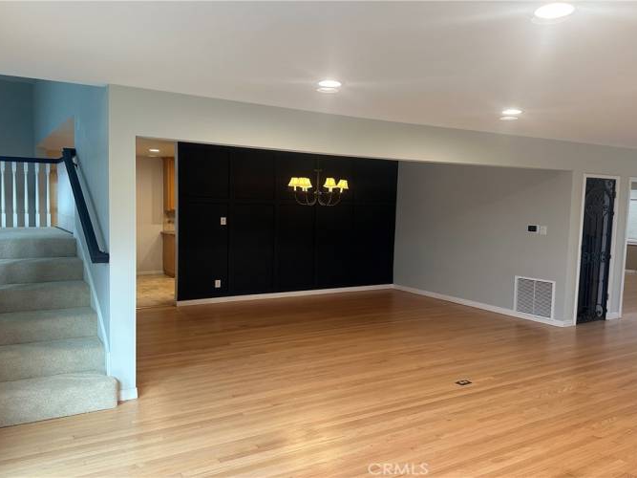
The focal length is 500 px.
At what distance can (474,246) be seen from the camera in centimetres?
768

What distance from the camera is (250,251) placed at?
25.8 ft

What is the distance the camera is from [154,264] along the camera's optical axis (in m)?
9.93

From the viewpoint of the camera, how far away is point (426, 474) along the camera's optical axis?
114 inches

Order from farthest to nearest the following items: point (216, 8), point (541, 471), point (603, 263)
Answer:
1. point (603, 263)
2. point (541, 471)
3. point (216, 8)

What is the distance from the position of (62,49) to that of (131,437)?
242 centimetres

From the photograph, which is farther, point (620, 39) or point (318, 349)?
point (318, 349)

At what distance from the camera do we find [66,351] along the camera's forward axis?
3803mm

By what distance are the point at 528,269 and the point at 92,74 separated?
5.90 m

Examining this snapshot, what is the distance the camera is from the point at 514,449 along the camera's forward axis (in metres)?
3.23

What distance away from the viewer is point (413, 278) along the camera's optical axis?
29.0 ft

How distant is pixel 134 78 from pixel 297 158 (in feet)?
15.7

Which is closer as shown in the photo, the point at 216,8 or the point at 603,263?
the point at 216,8

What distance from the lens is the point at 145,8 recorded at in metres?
2.15

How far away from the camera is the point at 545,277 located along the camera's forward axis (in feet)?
22.1

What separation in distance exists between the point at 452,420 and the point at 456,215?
4763 mm

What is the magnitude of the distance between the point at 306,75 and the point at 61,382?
2.75 metres

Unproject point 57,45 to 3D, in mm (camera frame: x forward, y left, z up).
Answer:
(2786, 1440, 1069)

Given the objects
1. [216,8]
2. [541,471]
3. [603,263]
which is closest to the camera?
[216,8]

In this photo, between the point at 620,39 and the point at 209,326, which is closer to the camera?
the point at 620,39

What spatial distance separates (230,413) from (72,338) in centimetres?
149

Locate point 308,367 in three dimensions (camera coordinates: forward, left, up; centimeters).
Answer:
(478, 9, -123)

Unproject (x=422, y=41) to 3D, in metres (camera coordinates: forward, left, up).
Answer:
(2.48, -0.52, 0.98)
